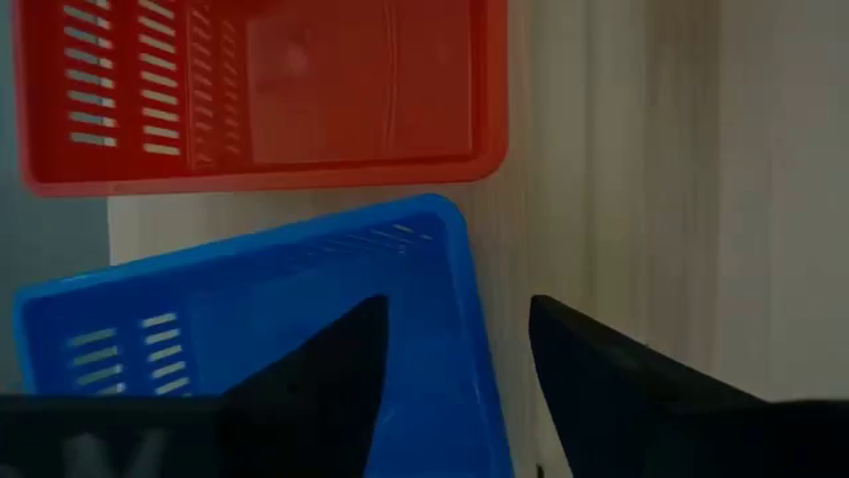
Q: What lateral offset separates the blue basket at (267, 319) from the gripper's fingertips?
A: Probably 8.5 centimeters to the left.
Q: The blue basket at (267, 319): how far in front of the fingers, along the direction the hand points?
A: 7.8 centimeters in the pointing direction.
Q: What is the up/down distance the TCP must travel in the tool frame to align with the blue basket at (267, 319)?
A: Target offset 4.5 centimeters down.
